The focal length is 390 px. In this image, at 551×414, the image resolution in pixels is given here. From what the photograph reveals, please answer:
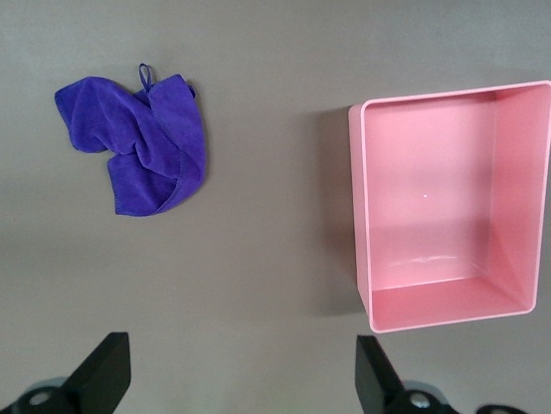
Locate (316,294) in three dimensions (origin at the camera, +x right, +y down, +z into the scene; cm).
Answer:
(6.8, 14.3, 63.5)

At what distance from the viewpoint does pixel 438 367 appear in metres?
0.691

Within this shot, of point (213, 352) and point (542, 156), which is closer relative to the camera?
point (542, 156)

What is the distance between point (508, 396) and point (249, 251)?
566 mm

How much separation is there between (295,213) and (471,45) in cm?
34.9

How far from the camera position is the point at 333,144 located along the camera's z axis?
569 mm

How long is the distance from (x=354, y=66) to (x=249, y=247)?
0.310 metres

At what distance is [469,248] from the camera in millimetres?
624

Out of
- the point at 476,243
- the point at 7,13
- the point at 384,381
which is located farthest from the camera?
the point at 476,243

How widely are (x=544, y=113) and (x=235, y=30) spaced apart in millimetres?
414

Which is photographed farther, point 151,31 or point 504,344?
point 504,344

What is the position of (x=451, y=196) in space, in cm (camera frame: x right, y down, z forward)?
(27.2, -1.6, 59.8)

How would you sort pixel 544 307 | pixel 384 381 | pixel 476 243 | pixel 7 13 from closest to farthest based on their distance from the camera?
pixel 384 381, pixel 7 13, pixel 476 243, pixel 544 307

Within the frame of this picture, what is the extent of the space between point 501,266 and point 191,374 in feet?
1.777

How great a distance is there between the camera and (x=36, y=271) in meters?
0.595

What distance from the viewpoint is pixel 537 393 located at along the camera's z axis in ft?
2.367

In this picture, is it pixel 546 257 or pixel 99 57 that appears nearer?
pixel 99 57

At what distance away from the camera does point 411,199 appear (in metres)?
0.595

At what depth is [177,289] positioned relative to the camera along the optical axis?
618mm

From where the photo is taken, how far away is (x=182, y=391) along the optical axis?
673 mm

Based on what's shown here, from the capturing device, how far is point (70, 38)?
0.508 m

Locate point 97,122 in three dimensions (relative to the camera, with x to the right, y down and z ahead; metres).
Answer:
(-0.248, -0.118, 0.532)

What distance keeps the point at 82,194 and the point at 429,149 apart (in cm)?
52.3
